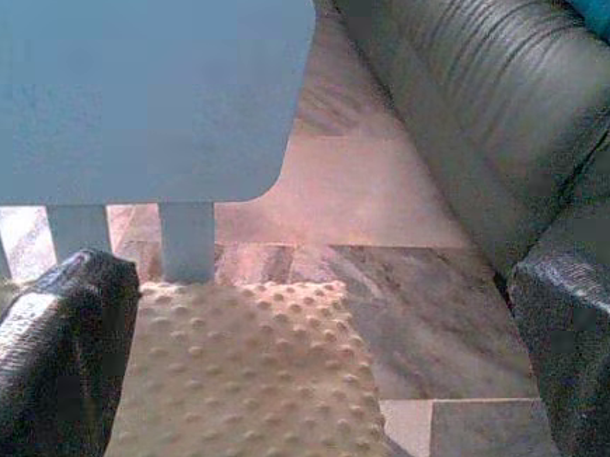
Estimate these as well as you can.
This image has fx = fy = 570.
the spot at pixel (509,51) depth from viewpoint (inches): 32.5
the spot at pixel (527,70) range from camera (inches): 31.2
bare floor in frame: yes
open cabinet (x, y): no open cabinet in this image
